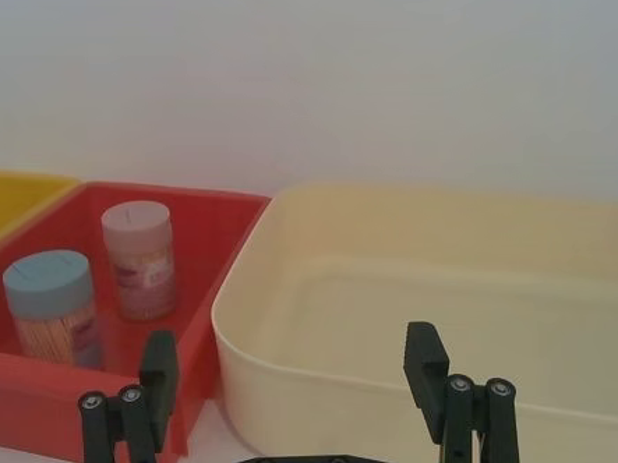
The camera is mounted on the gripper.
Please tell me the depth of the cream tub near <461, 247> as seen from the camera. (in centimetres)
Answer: Estimated at 47.1 centimetres.
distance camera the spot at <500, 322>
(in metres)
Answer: 0.426 metres.
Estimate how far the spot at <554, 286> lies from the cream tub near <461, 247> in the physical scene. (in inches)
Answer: I'd say 3.1 inches.
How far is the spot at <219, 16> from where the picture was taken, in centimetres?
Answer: It's 47.6 centimetres away.
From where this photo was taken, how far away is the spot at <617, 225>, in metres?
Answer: About 0.446 metres.
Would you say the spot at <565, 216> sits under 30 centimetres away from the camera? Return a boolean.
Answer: false
